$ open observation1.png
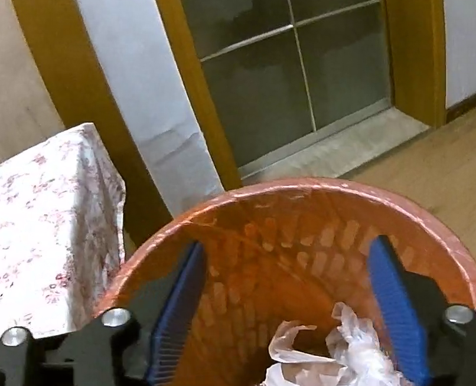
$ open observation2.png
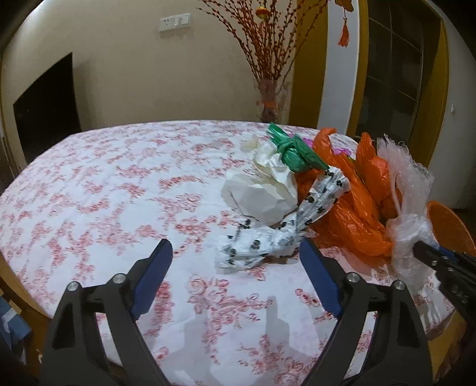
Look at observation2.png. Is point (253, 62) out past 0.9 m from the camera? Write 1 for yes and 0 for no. 0
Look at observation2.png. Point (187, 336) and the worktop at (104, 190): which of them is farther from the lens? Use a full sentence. Seen from the camera, of point (187, 336) and the worktop at (104, 190) the further one is the worktop at (104, 190).
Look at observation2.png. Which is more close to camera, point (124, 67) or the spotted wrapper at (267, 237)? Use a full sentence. When point (124, 67) and the spotted wrapper at (267, 237) are compared by distance to the camera, the closer is the spotted wrapper at (267, 237).
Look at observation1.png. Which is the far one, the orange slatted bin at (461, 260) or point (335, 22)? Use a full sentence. Comparing the orange slatted bin at (461, 260) with point (335, 22), the object at greater depth is point (335, 22).
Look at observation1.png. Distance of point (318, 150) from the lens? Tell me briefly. The camera is separated from point (318, 150) by 1.60 m.
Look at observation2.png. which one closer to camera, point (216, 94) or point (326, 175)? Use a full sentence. Of point (216, 94) and point (326, 175), the shallower in depth is point (326, 175).
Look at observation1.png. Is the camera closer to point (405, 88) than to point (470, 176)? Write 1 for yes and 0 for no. 0
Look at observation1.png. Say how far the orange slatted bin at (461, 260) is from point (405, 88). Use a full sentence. The straight-line distance between the orange slatted bin at (461, 260) and point (405, 88) is 1.54 m.
